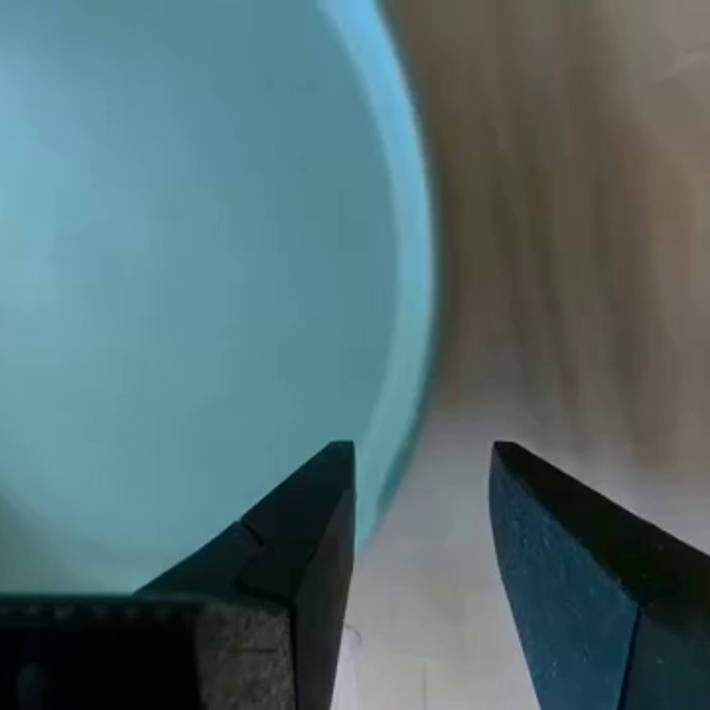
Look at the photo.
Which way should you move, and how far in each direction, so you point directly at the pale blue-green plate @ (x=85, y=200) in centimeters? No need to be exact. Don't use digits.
Eight centimetres to the left / four centimetres up.

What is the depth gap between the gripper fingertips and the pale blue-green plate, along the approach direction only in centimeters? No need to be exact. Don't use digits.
Six centimetres.

